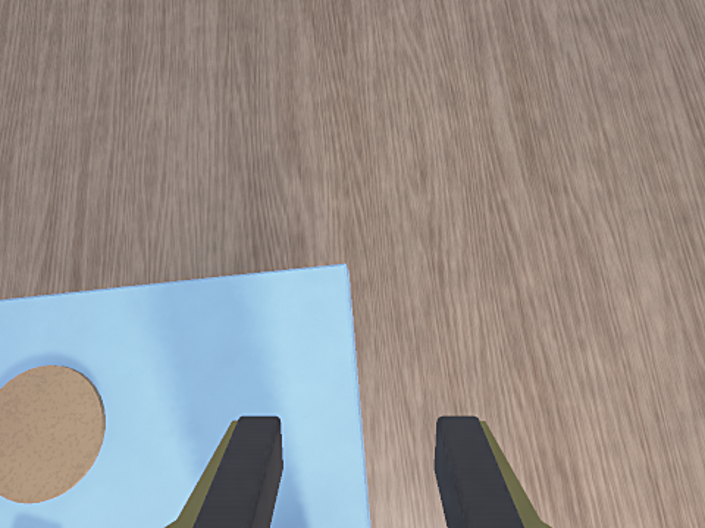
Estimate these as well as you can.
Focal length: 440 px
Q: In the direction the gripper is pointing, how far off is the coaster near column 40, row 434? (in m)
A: The axial distance from the jaws to the coaster near column 40, row 434 is 0.183 meters.
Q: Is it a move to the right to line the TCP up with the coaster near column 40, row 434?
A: No.
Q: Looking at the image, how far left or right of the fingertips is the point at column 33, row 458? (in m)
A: To line the gripper up with the point at column 33, row 458, it needs to move 0.228 meters left.
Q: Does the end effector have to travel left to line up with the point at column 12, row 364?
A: Yes.
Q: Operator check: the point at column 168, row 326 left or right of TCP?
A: The point at column 168, row 326 is positioned to the gripper's left.
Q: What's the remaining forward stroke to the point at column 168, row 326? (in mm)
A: For the fingertips to be even with the point at column 168, row 326, the arm must advance 222 millimeters.
